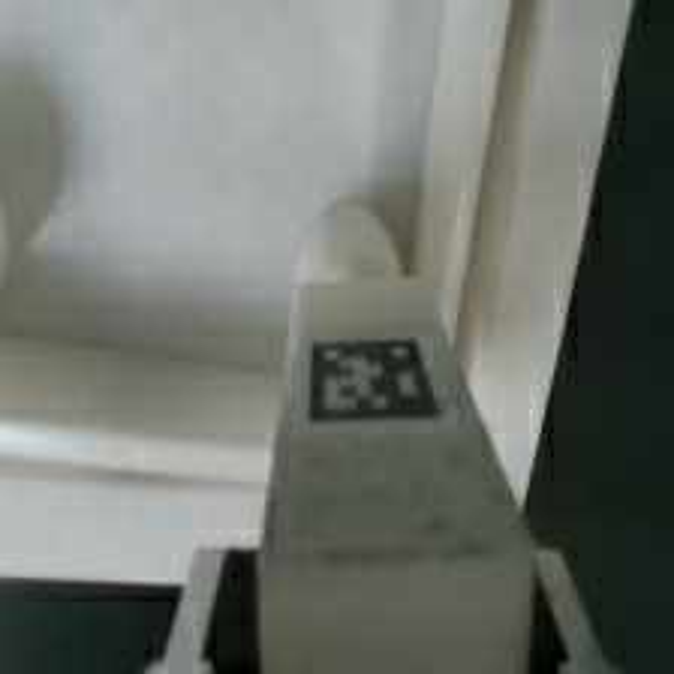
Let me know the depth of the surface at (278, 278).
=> 15.0 cm
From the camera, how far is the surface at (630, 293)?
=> 16.7 cm
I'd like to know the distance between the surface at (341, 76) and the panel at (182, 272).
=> 5.9 cm
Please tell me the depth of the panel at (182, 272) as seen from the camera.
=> 14.6 cm
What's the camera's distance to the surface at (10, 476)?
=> 13.2 cm
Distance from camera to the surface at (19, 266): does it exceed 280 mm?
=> No
